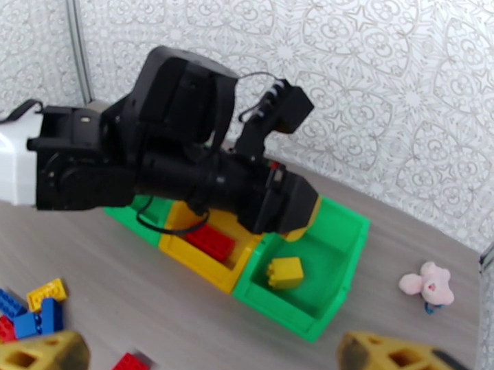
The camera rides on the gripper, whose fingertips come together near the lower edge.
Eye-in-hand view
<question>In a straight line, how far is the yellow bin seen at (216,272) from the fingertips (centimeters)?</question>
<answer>The yellow bin seen at (216,272) is 26.7cm away.</answer>
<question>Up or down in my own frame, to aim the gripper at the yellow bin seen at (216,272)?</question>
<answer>It's down in the gripper's frame.</answer>
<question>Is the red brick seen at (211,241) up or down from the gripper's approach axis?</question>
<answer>Move the gripper down.</answer>
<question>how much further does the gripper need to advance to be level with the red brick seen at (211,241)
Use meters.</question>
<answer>0.283m forward.</answer>
